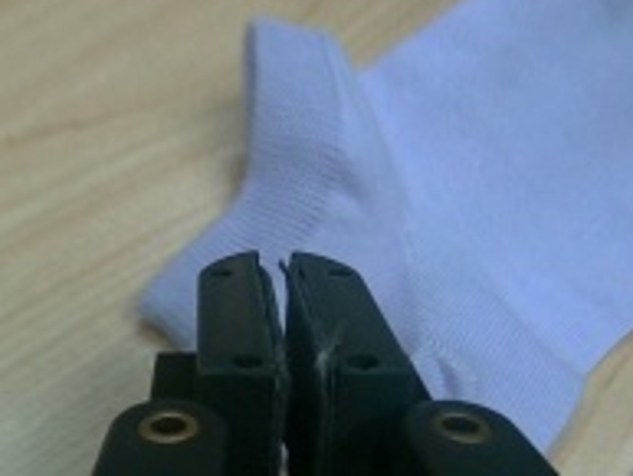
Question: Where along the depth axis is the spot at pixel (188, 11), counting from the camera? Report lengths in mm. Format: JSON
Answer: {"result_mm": 182}

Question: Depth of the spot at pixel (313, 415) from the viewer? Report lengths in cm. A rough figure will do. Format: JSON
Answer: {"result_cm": 8}

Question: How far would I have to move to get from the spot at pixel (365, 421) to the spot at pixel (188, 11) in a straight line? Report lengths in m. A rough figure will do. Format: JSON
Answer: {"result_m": 0.14}

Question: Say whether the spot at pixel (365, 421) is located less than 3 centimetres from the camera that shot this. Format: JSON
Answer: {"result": false}

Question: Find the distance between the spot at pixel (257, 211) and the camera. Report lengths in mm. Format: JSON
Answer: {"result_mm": 133}

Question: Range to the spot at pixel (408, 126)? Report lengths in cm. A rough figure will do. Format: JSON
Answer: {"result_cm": 16}

